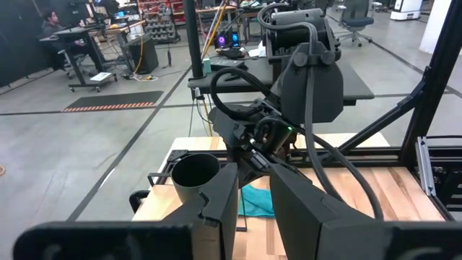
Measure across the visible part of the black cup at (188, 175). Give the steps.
True span ≈ 8.0 cm
Edge pixels: (175, 189), (210, 154)
Span in the image = sqrt((210 - 175)^2 + (189 - 154)^2) = 49 px
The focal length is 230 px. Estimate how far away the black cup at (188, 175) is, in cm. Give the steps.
Distance from the camera = focal length * true span / span in the image = 230 * 8.0 / 49 = 37.6 cm
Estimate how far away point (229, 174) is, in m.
0.093
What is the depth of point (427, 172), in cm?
60.8
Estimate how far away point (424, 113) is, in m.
0.583
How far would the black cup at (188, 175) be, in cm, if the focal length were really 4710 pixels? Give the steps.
Distance from the camera = focal length * true span / span in the image = 4710 * 8.0 / 49 = 769.0 cm
